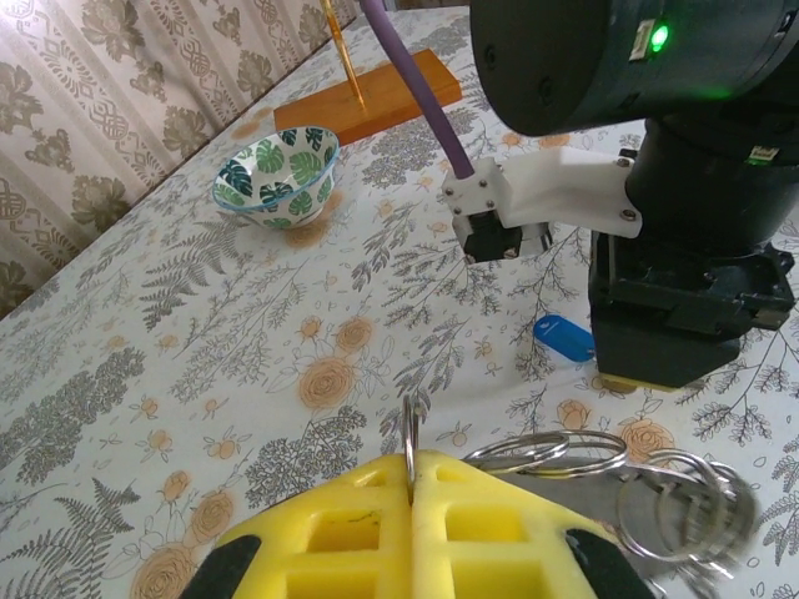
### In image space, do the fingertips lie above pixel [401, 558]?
Yes.

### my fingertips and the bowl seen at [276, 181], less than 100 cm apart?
Yes.

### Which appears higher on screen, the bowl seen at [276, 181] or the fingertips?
The bowl seen at [276, 181].

